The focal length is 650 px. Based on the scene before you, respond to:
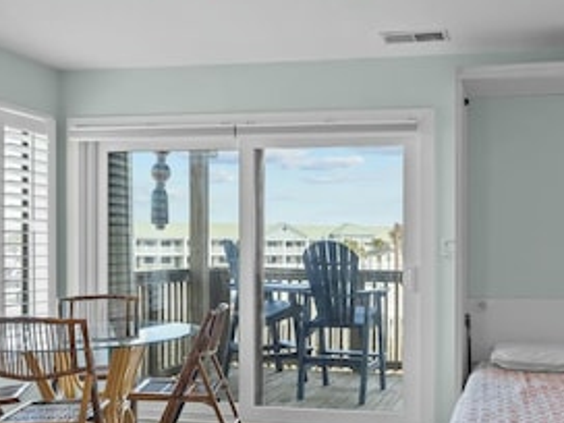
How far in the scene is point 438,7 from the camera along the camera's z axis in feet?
10.8

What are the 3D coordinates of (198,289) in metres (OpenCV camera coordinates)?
(-0.55, 0.55, 4.72)

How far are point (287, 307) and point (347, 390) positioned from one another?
0.69 m

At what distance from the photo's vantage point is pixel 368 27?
3668 mm

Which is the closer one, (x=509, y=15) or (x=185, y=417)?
(x=509, y=15)

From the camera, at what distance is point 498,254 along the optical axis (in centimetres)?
383

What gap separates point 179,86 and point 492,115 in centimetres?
215

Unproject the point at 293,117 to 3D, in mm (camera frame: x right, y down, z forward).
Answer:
(100, -609, 4336)

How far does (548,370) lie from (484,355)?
60cm

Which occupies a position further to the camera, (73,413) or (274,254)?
(274,254)

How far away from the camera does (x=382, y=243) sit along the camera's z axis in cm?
421

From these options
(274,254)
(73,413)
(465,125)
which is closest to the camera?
(73,413)

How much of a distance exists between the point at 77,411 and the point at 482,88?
273 cm

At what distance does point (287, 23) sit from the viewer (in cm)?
370

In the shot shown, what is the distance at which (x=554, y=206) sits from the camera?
146 inches

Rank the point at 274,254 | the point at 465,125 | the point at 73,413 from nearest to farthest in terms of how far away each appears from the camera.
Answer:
the point at 73,413 → the point at 465,125 → the point at 274,254

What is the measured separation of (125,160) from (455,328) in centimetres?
267

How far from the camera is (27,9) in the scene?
3.74 m

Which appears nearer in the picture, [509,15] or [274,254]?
[509,15]

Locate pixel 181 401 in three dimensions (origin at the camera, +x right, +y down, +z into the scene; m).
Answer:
(-0.50, 0.99, 3.49)

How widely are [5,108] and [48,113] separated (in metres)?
0.42

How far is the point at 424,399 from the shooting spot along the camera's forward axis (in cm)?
397

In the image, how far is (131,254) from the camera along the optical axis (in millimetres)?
4886
